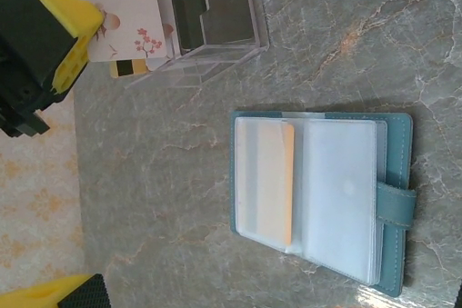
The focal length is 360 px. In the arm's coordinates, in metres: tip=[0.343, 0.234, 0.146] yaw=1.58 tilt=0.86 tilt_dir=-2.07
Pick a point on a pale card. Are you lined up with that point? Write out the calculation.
Pale card: at (131, 5)
Where the gripper would land if lowered vertically: (457, 213)
Offset right in the picture ~ -0.204 m
Offset up in the picture ~ 0.135 m
Picture right, in the arm's axes = (cos(yaw), sin(yaw)) = (cos(1.58), sin(1.58)) = (-0.009, 1.000)
Picture up, in the arm's axes = (-sin(yaw), cos(yaw)) = (-1.000, -0.009)
Move = offset right * picture right + offset up * picture up = -0.204 * (-0.009, 1.000) + 0.135 * (-1.000, -0.009) = (-0.133, -0.205) m
Target = tip + move = (0.343, 0.234) + (-0.133, -0.205) = (0.210, 0.029) m
Length of the move = sqrt((-0.133)**2 + (-0.205)**2) = 0.244 m
Lined up (within 0.02 m)? 0.244 >= 0.02, so no
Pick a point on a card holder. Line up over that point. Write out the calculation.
Card holder: at (396, 151)
Where the gripper would land if lowered vertically: (457, 213)
Offset right in the picture ~ -0.029 m
Offset up in the picture ~ 0.031 m
Picture right, in the arm's axes = (cos(yaw), sin(yaw)) = (cos(1.58), sin(1.58)) = (-0.009, 1.000)
Picture up, in the arm's axes = (-sin(yaw), cos(yaw)) = (-1.000, -0.009)
Move = offset right * picture right + offset up * picture up = -0.029 * (-0.009, 1.000) + 0.031 * (-1.000, -0.009) = (-0.031, -0.029) m
Target = tip + move = (0.343, 0.234) + (-0.031, -0.029) = (0.312, 0.205) m
Length of the move = sqrt((-0.031)**2 + (-0.029)**2) = 0.042 m
Lined up before moving (within 0.02 m)? 0.042 >= 0.02, so no
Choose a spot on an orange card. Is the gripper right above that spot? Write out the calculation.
Orange card: at (275, 181)
Where the gripper would land if lowered vertically: (457, 213)
Offset right in the picture ~ -0.120 m
Offset up in the picture ~ 0.006 m
Picture right, in the arm's axes = (cos(yaw), sin(yaw)) = (cos(1.58), sin(1.58)) = (-0.009, 1.000)
Picture up, in the arm's axes = (-sin(yaw), cos(yaw)) = (-1.000, -0.009)
Move = offset right * picture right + offset up * picture up = -0.120 * (-0.009, 1.000) + 0.006 * (-1.000, -0.009) = (-0.005, -0.120) m
Target = tip + move = (0.343, 0.234) + (-0.005, -0.120) = (0.338, 0.114) m
Length of the move = sqrt((-0.005)**2 + (-0.120)**2) = 0.120 m
Lined up (within 0.02 m)? 0.120 >= 0.02, so no
